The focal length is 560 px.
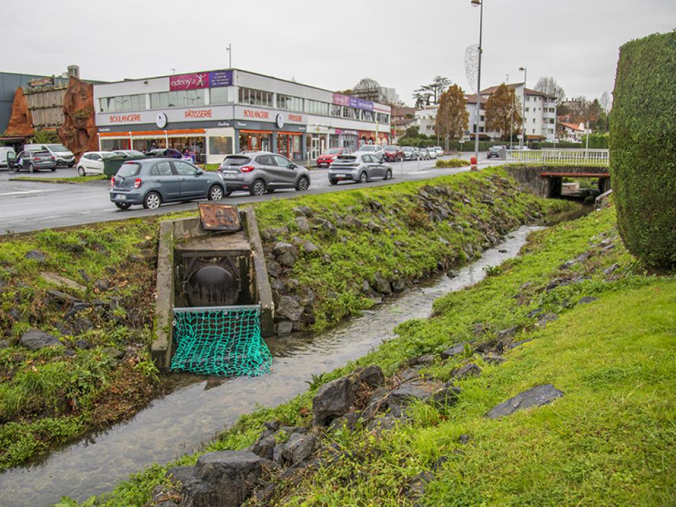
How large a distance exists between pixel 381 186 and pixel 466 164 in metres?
24.3

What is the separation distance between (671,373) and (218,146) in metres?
51.7

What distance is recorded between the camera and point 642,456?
11.7 ft

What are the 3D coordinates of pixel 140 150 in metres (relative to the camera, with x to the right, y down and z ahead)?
(-20.70, -10.82, 58.69)

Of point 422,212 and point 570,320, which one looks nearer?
point 570,320

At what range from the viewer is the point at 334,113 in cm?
7037

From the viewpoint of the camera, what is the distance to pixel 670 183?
24.4 ft

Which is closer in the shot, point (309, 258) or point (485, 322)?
point (485, 322)

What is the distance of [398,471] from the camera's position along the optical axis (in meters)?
4.21

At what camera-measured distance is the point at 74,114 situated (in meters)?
59.9

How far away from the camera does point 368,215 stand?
19.4 metres

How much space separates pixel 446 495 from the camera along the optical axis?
3730mm

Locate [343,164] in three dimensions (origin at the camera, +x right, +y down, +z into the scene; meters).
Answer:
(0.29, -4.66, 29.19)

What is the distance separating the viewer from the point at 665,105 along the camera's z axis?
7.40 metres

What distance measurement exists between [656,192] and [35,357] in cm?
940

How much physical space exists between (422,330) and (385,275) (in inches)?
204

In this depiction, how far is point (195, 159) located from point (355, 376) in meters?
47.4

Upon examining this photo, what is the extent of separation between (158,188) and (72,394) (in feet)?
34.8

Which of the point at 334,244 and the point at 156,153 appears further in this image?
the point at 156,153

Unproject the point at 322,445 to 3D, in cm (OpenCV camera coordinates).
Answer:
(-15, 188, 549)

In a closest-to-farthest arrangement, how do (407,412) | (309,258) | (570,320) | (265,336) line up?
(407,412), (570,320), (265,336), (309,258)

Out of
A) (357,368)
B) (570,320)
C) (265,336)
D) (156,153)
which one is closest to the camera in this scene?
(570,320)

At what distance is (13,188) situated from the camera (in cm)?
2821
